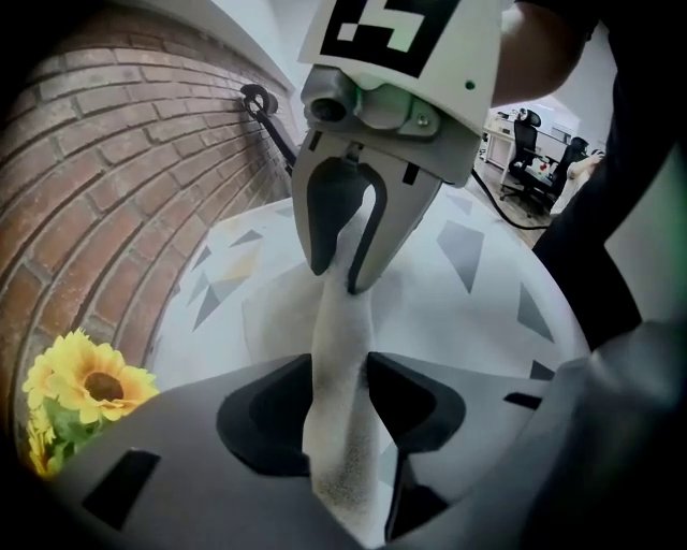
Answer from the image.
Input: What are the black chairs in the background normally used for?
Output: Sitting on
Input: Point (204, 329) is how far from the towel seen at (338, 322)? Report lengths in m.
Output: ~0.19 meters
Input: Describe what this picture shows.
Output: Two grippers hold a strip of pale cloth above a white table with grey geometric shapes, beside a brick wall and a yellow flower.
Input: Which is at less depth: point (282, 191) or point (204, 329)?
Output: Point (204, 329)
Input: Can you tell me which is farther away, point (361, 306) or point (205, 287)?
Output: Point (205, 287)
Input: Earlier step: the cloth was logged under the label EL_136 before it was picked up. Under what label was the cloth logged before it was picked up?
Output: EL_136
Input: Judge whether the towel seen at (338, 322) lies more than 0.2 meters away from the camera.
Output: No
